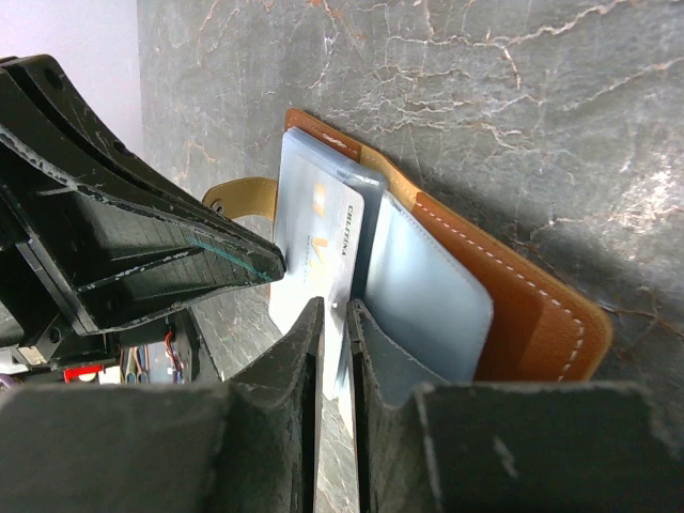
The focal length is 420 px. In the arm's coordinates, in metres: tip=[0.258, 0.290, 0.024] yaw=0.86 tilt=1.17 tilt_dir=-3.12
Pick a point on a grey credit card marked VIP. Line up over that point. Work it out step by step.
Grey credit card marked VIP: pixel (319, 213)
Where the gripper would land: (340, 306)
Offset right in the image ≈ -0.012 m
Offset up in the image ≈ 0.033 m
Image right, in the arm's axes = (cos(yaw), sin(yaw)) = (cos(0.86), sin(0.86)) = (0.652, 0.758)
Image up, in the arm's axes = (-sin(yaw), cos(yaw)) = (-0.758, 0.652)
Move = offset right * image right + offset up * image up = -0.012 * (0.652, 0.758) + 0.033 * (-0.758, 0.652) = (-0.033, 0.012) m
Target = tip + move = (0.258, 0.290) + (-0.033, 0.012) = (0.225, 0.302) m
Distance to move = sqrt((-0.033)^2 + 0.012^2) = 0.035 m
Lined up already (within 0.02 m)? 0.035 >= 0.02, so no
